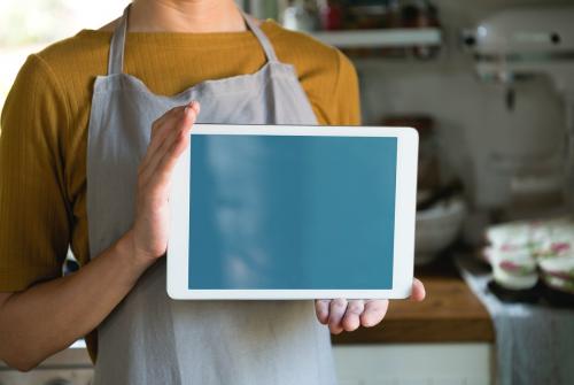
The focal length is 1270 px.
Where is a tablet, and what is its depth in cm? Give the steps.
Location: (294, 214)
Edge pixels: (172, 223), (413, 205)
Span in the image = sqrt((413 - 172)**2 + (223 - 205)**2) = 242 px
True span ~ 23.0 cm
Depth = focal length * true span / span in the image = 1270 * 23.0 / 242 = 120.7 cm
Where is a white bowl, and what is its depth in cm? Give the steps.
Location: (437, 229)
Edge pixels: (415, 263), (458, 198)
Span in the image = sqrt((458 - 415)**2 + (263 - 198)**2) = 78 px
True span ~ 13.4 cm
Depth = focal length * true span / span in the image = 1270 * 13.4 / 78 = 218.2 cm
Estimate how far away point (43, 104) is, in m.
1.229
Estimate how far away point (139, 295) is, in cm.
125.8
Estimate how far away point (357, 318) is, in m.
1.216
